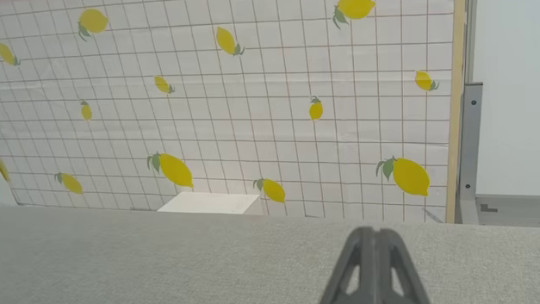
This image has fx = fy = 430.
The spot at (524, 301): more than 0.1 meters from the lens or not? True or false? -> true
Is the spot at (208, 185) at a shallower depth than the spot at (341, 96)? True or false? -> false
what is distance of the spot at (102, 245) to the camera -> 0.474 meters or so.
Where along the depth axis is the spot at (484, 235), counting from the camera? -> It's 0.386 meters away.
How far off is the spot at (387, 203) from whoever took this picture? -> 0.941 meters from the camera.
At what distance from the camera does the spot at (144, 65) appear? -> The camera is 1.062 meters from the spot at (144, 65).
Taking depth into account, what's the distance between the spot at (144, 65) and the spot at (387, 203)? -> Looks like 0.633 meters.
